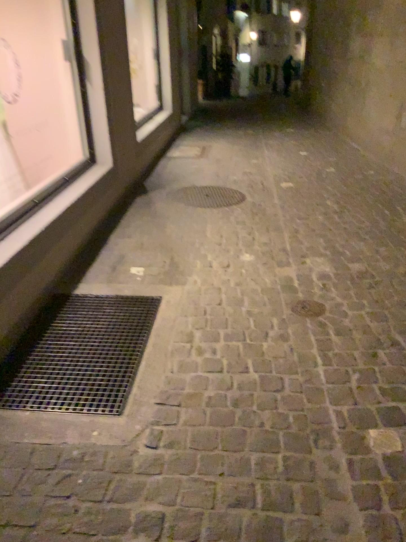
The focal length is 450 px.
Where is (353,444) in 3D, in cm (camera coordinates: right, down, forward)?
(54, 64, 159)

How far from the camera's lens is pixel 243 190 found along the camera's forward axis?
4188 millimetres

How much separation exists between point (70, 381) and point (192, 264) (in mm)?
1187

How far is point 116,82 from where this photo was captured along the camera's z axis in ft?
12.7

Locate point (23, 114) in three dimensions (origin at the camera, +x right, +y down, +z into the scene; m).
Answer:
(-1.43, -1.21, 3.60)

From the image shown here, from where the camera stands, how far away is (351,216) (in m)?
3.51

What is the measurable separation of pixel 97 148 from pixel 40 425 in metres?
2.64

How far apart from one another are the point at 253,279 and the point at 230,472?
135 cm

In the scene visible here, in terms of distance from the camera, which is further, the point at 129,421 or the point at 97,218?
the point at 97,218

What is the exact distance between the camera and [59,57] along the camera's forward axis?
3473 mm

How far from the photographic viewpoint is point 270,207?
3779 mm

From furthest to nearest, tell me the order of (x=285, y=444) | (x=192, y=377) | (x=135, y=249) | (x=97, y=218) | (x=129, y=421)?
(x=97, y=218) → (x=135, y=249) → (x=192, y=377) → (x=129, y=421) → (x=285, y=444)

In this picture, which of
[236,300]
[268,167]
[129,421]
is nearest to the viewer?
[129,421]

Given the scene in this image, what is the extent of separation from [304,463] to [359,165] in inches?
151

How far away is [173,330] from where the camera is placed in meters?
2.25

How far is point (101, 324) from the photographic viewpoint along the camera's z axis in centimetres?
231

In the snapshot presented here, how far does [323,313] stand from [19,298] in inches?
61.9

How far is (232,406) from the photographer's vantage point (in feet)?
5.83

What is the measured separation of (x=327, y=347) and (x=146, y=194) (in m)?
2.51

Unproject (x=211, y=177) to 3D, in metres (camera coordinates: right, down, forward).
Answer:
(0.09, -0.88, 4.55)

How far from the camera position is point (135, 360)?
6.74 feet

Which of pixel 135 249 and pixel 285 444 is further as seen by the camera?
pixel 135 249
